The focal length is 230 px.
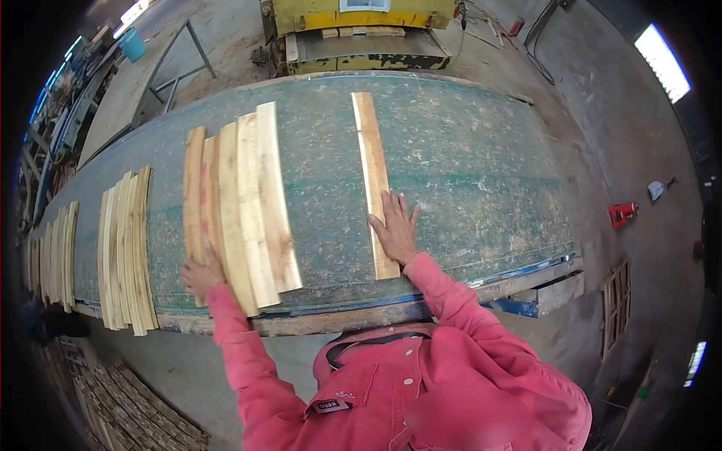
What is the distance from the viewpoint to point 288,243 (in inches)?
19.37

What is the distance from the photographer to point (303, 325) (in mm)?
496

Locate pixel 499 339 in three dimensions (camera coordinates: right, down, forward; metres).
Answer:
(0.186, 0.145, 0.263)

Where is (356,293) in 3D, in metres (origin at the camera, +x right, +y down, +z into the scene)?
(-0.025, 0.131, 0.515)

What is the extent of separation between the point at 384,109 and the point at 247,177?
16.88 inches

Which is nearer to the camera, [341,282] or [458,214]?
[341,282]

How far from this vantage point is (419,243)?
56.2 cm

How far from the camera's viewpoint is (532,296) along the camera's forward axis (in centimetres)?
60.5

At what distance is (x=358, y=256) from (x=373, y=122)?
356 mm

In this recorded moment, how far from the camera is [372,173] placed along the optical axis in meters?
0.55

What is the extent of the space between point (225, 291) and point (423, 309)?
459 mm

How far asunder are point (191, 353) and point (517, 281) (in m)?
1.70

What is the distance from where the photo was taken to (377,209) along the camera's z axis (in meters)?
0.53

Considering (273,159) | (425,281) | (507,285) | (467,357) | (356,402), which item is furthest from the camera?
(507,285)

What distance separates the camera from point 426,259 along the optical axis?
0.47 metres

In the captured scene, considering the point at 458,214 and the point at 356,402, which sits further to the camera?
the point at 458,214

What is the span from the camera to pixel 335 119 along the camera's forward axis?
1.913ft

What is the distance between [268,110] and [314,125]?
143mm

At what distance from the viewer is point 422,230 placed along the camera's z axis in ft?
1.86

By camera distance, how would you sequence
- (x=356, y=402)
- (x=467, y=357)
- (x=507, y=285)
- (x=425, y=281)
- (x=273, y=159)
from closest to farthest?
1. (x=356, y=402)
2. (x=467, y=357)
3. (x=425, y=281)
4. (x=273, y=159)
5. (x=507, y=285)

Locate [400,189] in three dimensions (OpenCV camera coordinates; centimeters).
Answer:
(8.4, -11.6, 57.3)

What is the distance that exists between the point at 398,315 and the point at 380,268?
12.7cm

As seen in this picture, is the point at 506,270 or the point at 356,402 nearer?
the point at 356,402
